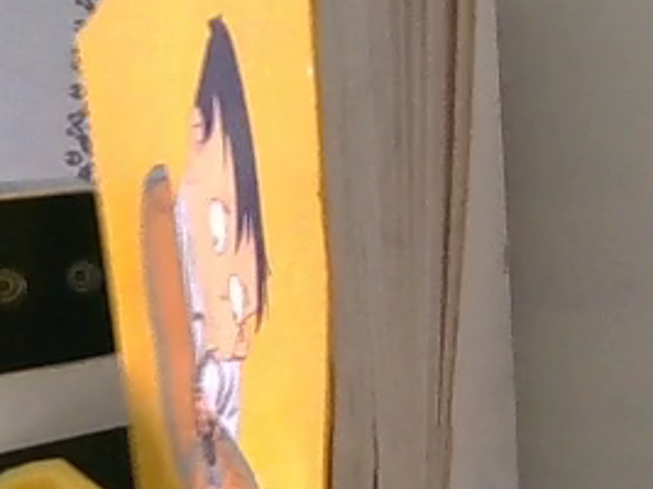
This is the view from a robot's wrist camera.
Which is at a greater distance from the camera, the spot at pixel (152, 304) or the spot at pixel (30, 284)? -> the spot at pixel (30, 284)
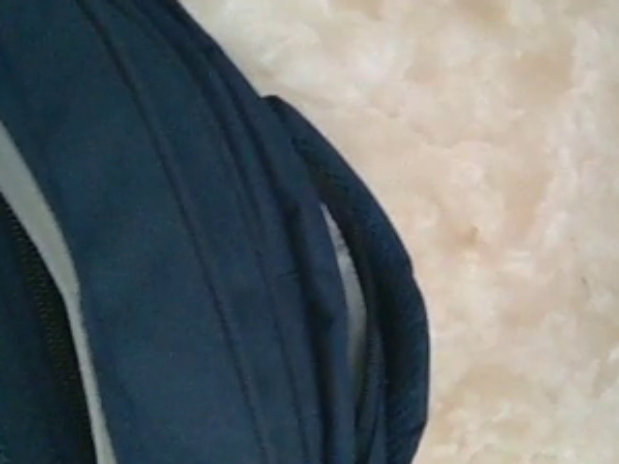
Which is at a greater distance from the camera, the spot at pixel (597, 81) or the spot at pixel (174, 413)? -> the spot at pixel (597, 81)
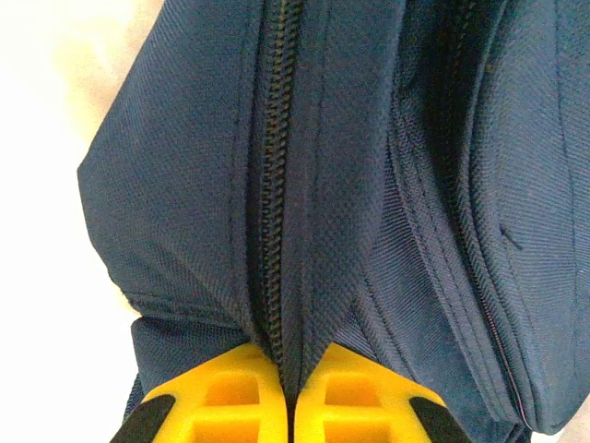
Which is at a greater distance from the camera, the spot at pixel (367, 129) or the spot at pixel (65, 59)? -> the spot at pixel (65, 59)
